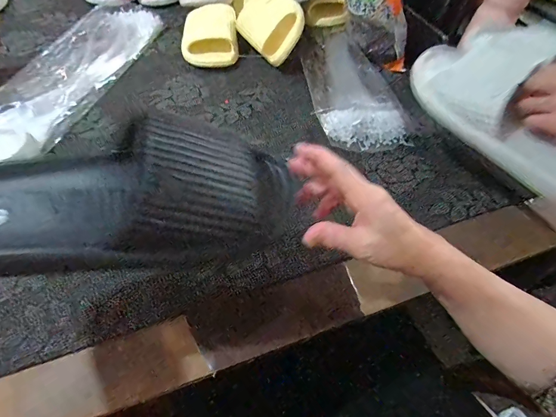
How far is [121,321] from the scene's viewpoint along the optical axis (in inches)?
13.27

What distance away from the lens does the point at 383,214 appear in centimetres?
29.4

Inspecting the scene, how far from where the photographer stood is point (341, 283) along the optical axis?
0.383 m

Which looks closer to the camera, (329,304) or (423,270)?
(423,270)

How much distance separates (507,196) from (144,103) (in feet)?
1.844

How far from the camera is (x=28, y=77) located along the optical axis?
0.578m

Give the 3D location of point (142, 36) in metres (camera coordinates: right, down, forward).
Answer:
(-0.266, -0.338, 0.673)

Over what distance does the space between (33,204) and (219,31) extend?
0.510 metres

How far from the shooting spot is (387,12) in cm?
57.8

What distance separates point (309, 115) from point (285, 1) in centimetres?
23.9

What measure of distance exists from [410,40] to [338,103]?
22.5 cm

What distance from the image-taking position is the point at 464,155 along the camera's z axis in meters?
0.491

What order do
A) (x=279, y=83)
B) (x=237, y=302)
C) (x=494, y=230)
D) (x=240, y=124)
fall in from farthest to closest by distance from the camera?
(x=279, y=83)
(x=240, y=124)
(x=494, y=230)
(x=237, y=302)

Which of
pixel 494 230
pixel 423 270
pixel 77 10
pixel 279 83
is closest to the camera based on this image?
pixel 423 270

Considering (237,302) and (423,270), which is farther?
(237,302)

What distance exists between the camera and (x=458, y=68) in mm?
542

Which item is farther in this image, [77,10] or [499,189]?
[77,10]

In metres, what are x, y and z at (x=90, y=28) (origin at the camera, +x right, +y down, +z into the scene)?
(-0.361, -0.347, 0.661)

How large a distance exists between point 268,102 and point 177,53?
0.222 metres

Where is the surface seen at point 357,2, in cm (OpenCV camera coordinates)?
(14.3, -37.4, 62.0)

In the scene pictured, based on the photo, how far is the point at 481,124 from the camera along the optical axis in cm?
40.2

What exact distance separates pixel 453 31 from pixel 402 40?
9.1cm

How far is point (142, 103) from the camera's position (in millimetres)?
565
